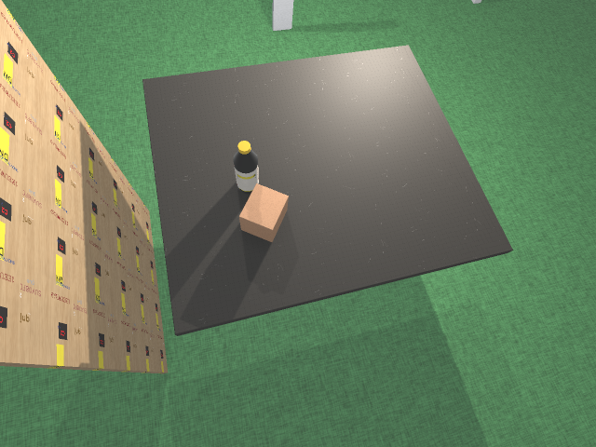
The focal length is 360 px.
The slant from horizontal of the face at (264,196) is 0 deg.
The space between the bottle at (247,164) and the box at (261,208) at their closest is 1 in.
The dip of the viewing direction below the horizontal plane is 66 deg.
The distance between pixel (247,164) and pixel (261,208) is 4 in.
